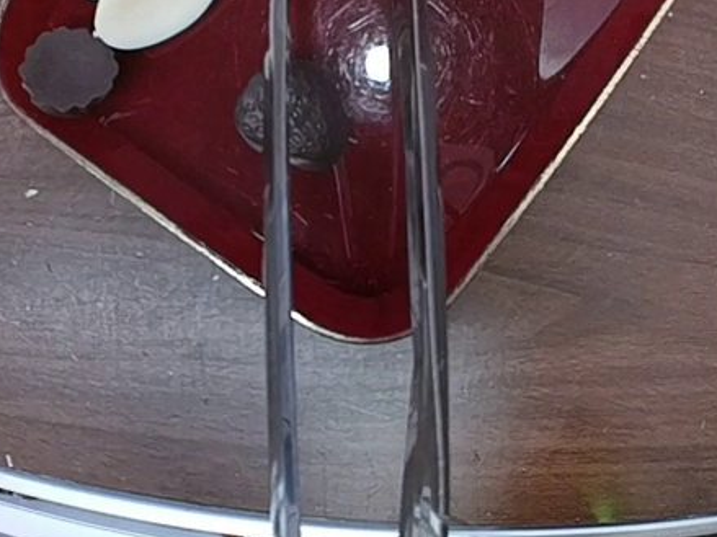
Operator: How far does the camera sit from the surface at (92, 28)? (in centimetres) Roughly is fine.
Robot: 15cm.
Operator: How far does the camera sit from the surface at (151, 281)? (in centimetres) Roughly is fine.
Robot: 18cm.
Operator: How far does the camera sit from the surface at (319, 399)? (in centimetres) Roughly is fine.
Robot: 19cm.
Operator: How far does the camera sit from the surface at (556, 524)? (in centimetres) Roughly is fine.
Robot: 20cm.
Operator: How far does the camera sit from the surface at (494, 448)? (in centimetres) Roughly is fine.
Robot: 19cm.
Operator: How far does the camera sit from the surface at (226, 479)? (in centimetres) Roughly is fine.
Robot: 19cm.
